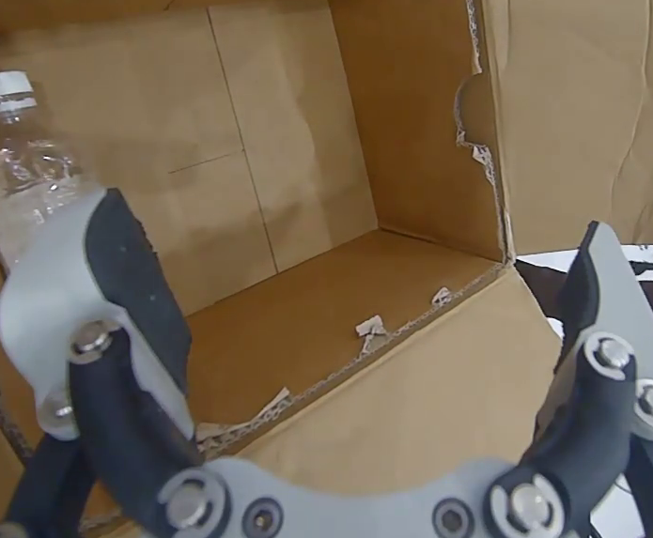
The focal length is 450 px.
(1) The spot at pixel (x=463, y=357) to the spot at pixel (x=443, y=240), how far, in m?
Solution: 0.119 meters.
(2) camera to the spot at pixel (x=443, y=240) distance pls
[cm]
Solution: 37.6 centimeters.
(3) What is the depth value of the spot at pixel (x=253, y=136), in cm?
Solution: 35.8 centimeters.
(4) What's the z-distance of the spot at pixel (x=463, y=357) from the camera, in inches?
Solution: 11.3 inches.
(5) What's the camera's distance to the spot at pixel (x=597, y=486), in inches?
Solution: 2.7 inches.
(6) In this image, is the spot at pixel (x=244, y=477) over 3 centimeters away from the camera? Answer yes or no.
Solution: Yes.
